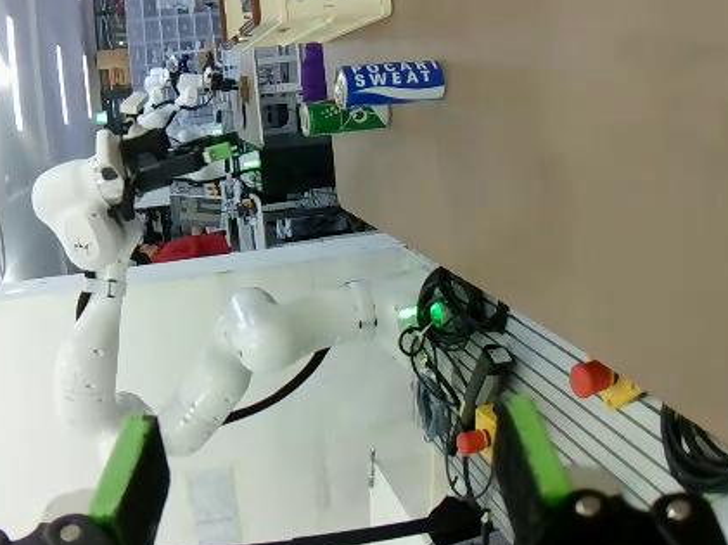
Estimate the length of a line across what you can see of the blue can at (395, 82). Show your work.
Physical size ~ 13.7 cm
Opposite edges: (333, 88), (444, 79)
Size in the image = sqrt((444 - 333)**2 + (88 - 79)**2) = 111 px
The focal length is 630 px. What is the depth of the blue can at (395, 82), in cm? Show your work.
Distance = focal length * physical size / size in the image = 630 * 13.7 / 111 = 77.8 cm
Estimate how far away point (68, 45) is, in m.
6.25
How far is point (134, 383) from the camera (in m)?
2.00
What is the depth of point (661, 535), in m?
0.10
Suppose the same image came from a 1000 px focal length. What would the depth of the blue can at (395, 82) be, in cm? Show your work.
Distance = focal length * physical size / size in the image = 1000 * 13.7 / 111 = 123.4 cm
